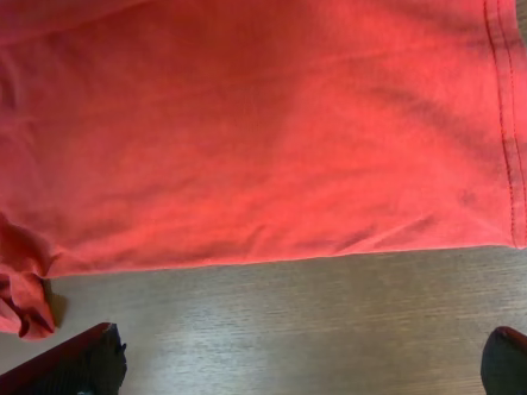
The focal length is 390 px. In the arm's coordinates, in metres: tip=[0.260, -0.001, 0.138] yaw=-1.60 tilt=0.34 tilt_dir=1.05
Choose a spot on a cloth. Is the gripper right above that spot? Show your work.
Cloth: at (176, 129)
Going straight down, the gripper lands at: (377, 198)
Gap right in the image: about -0.136 m
Gap up in the image: about 0.037 m
Image right, in the arm's axes = (cos(yaw), sin(yaw)) = (cos(-1.60), sin(-1.60)) = (-0.029, -1.000)
Image up, in the arm's axes = (-sin(yaw), cos(yaw)) = (1.000, -0.029)
Move = gap right * image right + gap up * image up = -0.136 * (-0.029, -1.000) + 0.037 * (1.000, -0.029) = (0.041, 0.135) m
Target = tip + move = (0.260, -0.001) + (0.041, 0.135) = (0.301, 0.134) m
Length of the move = sqrt(0.041^2 + 0.135^2) = 0.141 m
Lined up (within 0.02 m)? 0.141 >= 0.02, so no
